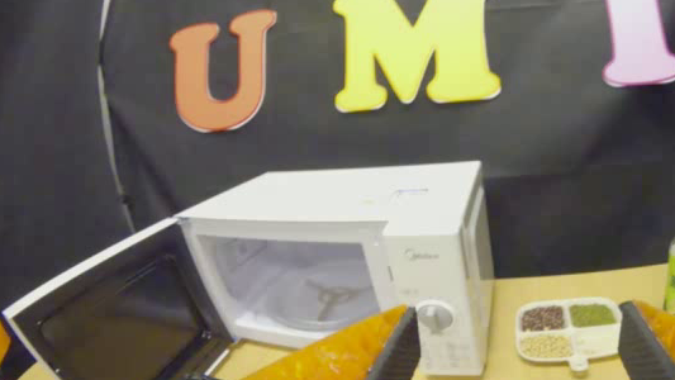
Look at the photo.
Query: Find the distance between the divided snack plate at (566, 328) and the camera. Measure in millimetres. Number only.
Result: 474
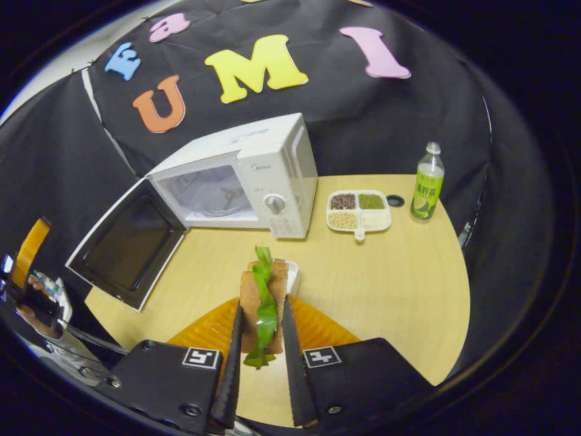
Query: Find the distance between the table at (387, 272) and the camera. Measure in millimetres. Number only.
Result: 331
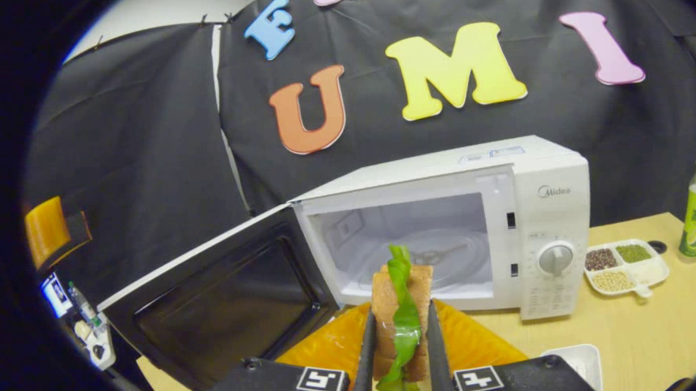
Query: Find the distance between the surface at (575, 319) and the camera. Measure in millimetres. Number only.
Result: 191
